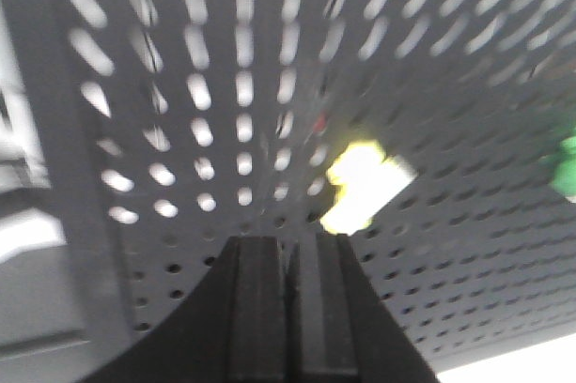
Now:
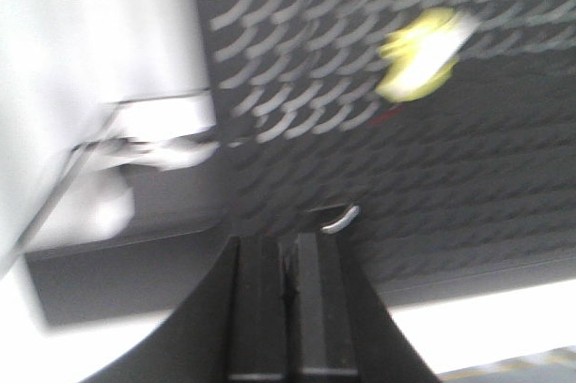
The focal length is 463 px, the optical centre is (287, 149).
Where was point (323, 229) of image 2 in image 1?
hidden
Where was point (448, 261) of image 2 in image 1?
hidden
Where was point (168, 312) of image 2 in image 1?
out of view
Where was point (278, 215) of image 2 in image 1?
hidden
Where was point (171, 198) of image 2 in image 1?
[35, 339]
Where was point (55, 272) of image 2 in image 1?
out of view
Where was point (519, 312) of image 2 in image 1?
out of view
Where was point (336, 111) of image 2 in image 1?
hidden
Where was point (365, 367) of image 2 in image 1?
on the gripper
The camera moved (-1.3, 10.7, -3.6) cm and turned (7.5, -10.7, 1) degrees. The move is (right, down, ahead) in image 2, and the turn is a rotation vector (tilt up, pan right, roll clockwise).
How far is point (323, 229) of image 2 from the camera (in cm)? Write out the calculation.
Match in image 1: hidden, so can't triangulate
Depth ≈ 27.4 cm
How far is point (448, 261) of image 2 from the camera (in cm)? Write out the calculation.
Match in image 1: hidden, so can't triangulate
Depth ≈ 29.6 cm
